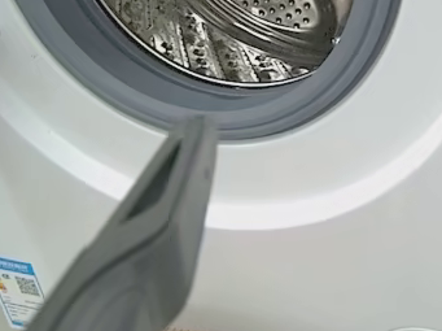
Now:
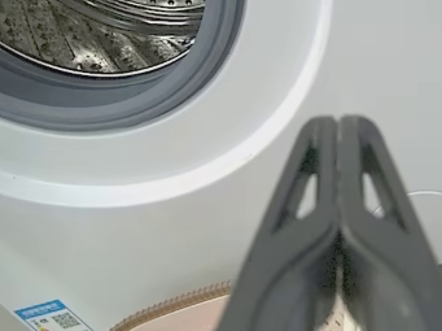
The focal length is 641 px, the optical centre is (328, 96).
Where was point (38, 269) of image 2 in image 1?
[27, 226]
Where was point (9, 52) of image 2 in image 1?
out of view
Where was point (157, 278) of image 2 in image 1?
hidden
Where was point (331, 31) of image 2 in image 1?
out of view
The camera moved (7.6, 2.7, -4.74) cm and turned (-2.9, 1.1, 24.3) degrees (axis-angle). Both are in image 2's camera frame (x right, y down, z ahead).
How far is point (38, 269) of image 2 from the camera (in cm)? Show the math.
Same point in image 1: (27, 226)
Lens distortion: small
Corrected for the turn = (27, 226) rotated by (2.9, -1.1, -24.3) degrees = (90, 308)
Shift in x = 90 - 38 = 52 px
Pixels from centre = 90 - 328 = -238 px
Depth = (focal length * move right - pixels from centre * move ahead) / shift = (641 * 7.6 - (-238) * (-4.74)) / 52 = (4871.6 - 1128.12) / 52 = 3743.48 / 52 = 72.0 cm
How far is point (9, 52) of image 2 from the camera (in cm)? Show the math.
Same point in image 1: out of view, so can't triangulate
Estimated depth: about 64.9 cm
